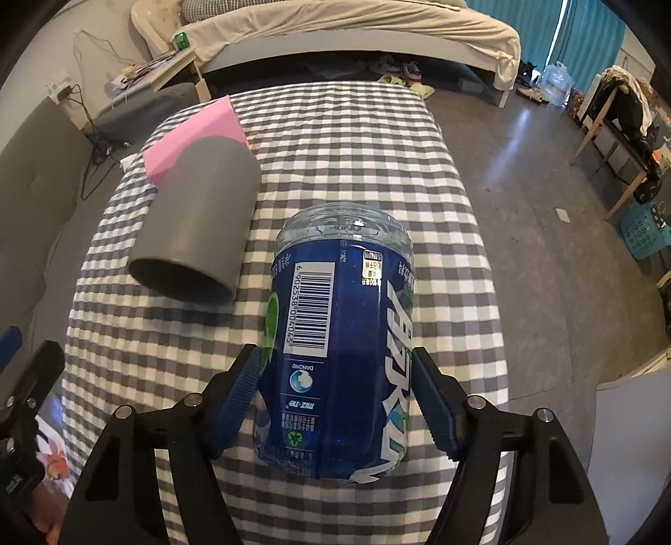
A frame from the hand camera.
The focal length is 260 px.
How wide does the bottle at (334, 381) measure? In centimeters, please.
~5.8 centimeters
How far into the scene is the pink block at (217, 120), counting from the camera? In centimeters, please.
~16.7 centimeters
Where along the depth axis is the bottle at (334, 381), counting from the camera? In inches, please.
~3.2 inches
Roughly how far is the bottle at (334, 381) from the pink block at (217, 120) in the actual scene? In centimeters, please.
~21.1 centimeters
